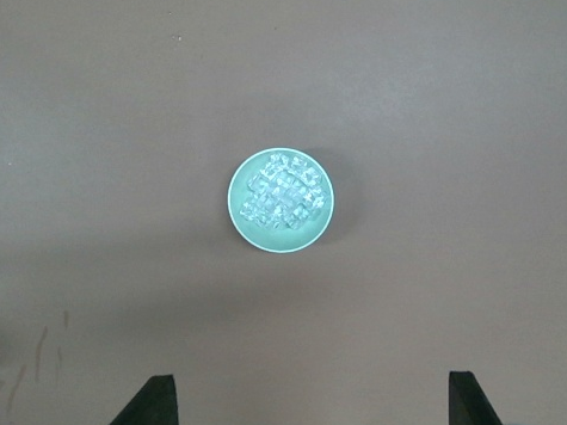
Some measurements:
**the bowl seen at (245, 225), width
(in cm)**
13.8 cm

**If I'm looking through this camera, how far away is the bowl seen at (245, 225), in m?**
0.607 m

